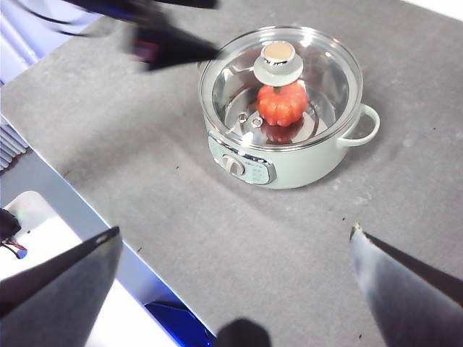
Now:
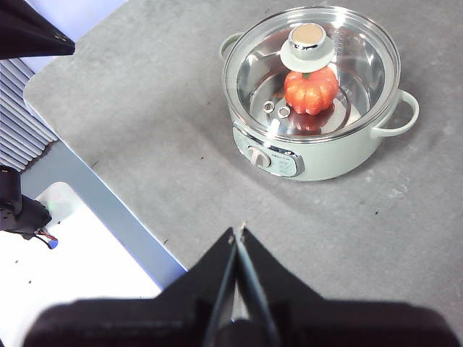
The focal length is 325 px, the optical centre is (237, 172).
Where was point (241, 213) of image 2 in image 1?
[215, 220]
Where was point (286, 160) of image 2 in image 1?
[259, 168]
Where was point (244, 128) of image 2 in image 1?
[219, 137]
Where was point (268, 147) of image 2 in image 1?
[242, 155]
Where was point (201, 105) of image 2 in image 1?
[177, 116]
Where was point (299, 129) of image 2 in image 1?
[272, 139]
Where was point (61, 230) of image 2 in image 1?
[30, 239]
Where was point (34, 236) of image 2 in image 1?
[2, 245]
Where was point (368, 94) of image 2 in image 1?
[334, 107]
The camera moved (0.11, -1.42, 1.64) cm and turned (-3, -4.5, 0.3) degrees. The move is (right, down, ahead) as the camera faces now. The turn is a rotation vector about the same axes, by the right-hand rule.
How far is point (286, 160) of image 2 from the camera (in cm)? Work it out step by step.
In image 1: (259, 168)
Lens distortion: small
With the camera's turn undone = (259, 168) rotated by (3, 4.5, -0.3) degrees = (285, 151)
Parallax in y = 151 − 160 = -9 px, too small to triangulate
Depth by eye ≈ 44.3 cm
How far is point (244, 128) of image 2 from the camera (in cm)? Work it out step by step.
In image 1: (219, 137)
Lens distortion: small
With the camera's turn undone = (219, 137) rotated by (3, 4.5, -0.3) degrees = (244, 120)
Parallax in y = 120 − 128 = -8 px, too small to triangulate
Depth by eye ≈ 45.1 cm
